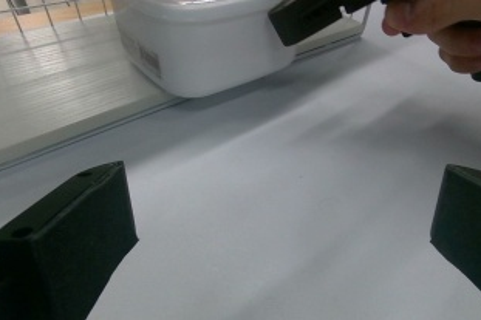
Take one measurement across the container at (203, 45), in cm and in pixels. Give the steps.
Actual size ≈ 12.3 cm
Edge pixels: (126, 48), (294, 48)
Apparent size = 294 - 126 = 168 px
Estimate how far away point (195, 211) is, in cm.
18.8
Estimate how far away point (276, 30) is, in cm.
20.9
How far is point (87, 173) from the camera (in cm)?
8.6
